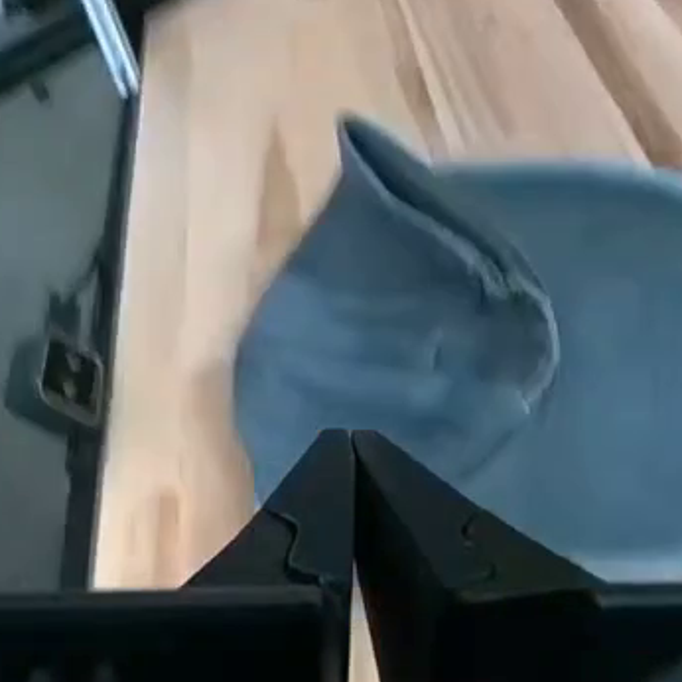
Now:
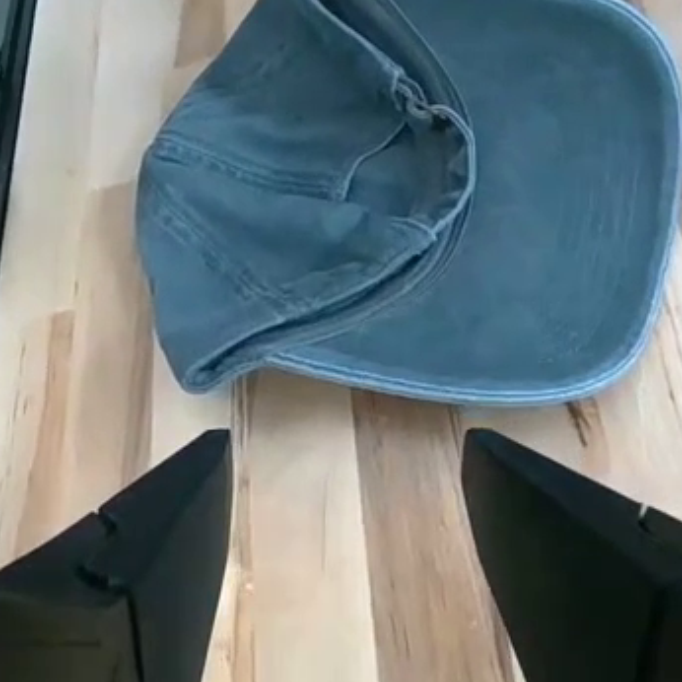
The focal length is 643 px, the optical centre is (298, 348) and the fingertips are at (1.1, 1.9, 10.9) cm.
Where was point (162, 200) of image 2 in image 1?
[258, 381]
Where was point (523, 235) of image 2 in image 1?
[616, 395]
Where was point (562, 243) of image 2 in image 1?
[659, 404]
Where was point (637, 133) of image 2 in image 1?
out of view
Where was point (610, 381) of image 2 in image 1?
out of view
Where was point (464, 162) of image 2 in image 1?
[546, 335]
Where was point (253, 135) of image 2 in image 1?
[336, 313]
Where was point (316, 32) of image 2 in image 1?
[389, 221]
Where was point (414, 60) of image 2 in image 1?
[488, 242]
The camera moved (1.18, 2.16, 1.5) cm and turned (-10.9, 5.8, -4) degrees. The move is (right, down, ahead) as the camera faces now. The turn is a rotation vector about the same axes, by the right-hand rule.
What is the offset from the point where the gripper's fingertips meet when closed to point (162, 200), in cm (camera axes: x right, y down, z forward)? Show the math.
Same point in image 1: (258, 381)
Lens distortion: small
With the camera's turn undone = (258, 381) rotated by (10.9, -5.8, 4) degrees = (193, 252)
Shift in y = 252 − 200 = 52 px
Pixels from centre = 252 − 348 = -96 px
Depth = (focal length × move down − pixels from centre × move ahead) / shift = (643 × 2.16 − (-96) × 1.5) / 52 = (1388.88 − (-144)) / 52 = 1532.88 / 52 = 29.5 cm
Right of the camera = (x − centre x) × depth / focal length = (162 − 298) × 29.5 / 643 = -6.2 cm
Down from the camera = (y − centre y) × depth / focal length = (200 − 348) × 29.5 / 643 = -6.8 cm
From the fingertips = (right, down, depth) − fingertips = (-6.2, -6.8, 29.5) − (1.1, 1.9, 10.9) = (-7.3, -8.7, 18.6) cm
Between the fingers? no
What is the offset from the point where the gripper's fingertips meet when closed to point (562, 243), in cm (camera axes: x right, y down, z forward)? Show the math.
Same point in image 1: (659, 404)
Lens distortion: small
With the camera's turn undone = (659, 404) rotated by (10.9, -5.8, 4) degrees = (577, 303)
Shift in y = 303 − 243 = 60 px
Pixels from centre = 303 − 348 = -45 px
Depth = (focal length × move down − pixels from centre × move ahead) / shift = (643 × 2.16 − (-45) × 1.5) / 60 = (1388.88 − (-67.5)) / 60 = 1456.38 / 60 = 24.3 cm
Right of the camera = (x − centre x) × depth / focal length = (562 − 298) × 24.3 / 643 = 10.0 cm
Down from the camera = (y − centre y) × depth / focal length = (243 − 348) × 24.3 / 643 = -4.0 cm
From the fingertips = (right, down, depth) − fingertips = (10.0, -4.0, 24.3) − (1.1, 1.9, 10.9) = (8.9, -5.9, 13.4) cm
Between the fingers? no
